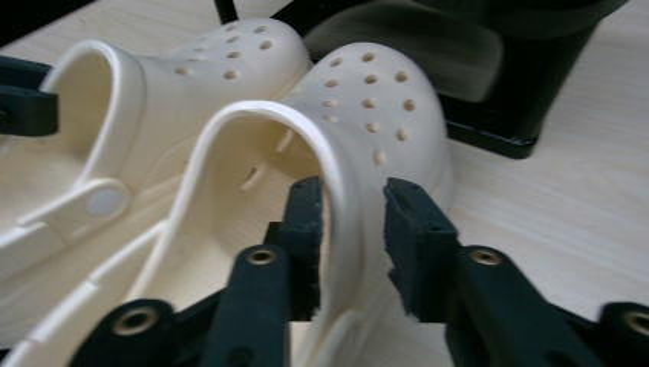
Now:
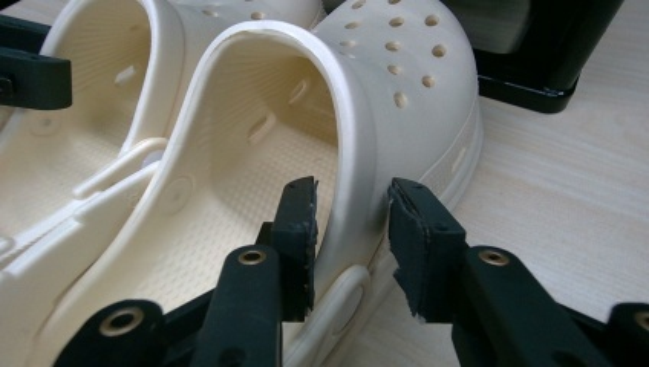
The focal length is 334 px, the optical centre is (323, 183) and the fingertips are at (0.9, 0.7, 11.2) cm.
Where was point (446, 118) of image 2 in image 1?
[417, 171]
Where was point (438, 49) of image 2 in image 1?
[409, 104]
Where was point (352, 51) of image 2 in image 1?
[334, 112]
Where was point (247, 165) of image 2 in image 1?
[242, 214]
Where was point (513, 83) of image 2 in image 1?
[484, 131]
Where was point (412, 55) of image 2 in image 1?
[386, 111]
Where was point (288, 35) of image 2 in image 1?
[279, 115]
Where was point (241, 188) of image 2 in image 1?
[237, 237]
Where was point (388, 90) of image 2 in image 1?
[368, 150]
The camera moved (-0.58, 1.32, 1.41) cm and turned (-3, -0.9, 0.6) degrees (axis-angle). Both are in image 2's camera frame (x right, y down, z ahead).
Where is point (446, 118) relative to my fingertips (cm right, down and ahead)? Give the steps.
In image 1: (417, 171)
Lens distortion: small
With the camera's turn undone = (417, 171) rotated by (3, 0.9, -0.6) degrees = (423, 152)
Parallax in y = 152 - 118 = 34 px
Pixels from centre = 152 - 183 = -31 px
Depth = (focal length × move down - pixels from centre × move ahead) / parallax = (334 × 1.32 - (-31) × 1.41) / 34 = (440.88 - (-43.71)) / 34 = 484.59 / 34 = 14.3 cm
Right of the camera = (x - centre x) × depth / focal length = (446 - 323) × 14.3 / 334 = 5.3 cm
Down from the camera = (y - centre y) × depth / focal length = (118 - 183) × 14.3 / 334 = -2.8 cm
Offset = (right, down, depth) - fingertips = (5.3, -2.8, 14.3) - (0.9, 0.7, 11.2) = (4.4, -3.5, 3.1) cm
Is that point where the fingertips would close? no
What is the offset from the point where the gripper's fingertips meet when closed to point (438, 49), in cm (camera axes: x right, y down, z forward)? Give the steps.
In image 1: (409, 104)
Lens distortion: small
With the camera's turn undone = (409, 104) rotated by (3, 0.9, -0.6) degrees = (415, 84)
Parallax in y = 84 - 49 = 35 px
Pixels from centre = 84 - 183 = -99 px
Depth = (focal length × move down - pixels from centre × move ahead) / parallax = (334 × 1.32 - (-99) × 1.41) / 35 = (440.88 - (-139.59)) / 35 = 580.47 / 35 = 16.6 cm
Right of the camera = (x - centre x) × depth / focal length = (438 - 323) × 16.6 / 334 = 5.7 cm
Down from the camera = (y - centre y) × depth / focal length = (49 - 183) × 16.6 / 334 = -6.7 cm
Offset = (right, down, depth) - fingertips = (5.7, -6.7, 16.6) - (0.9, 0.7, 11.2) = (4.8, -7.4, 5.4) cm
Is that point where the fingertips would close? no
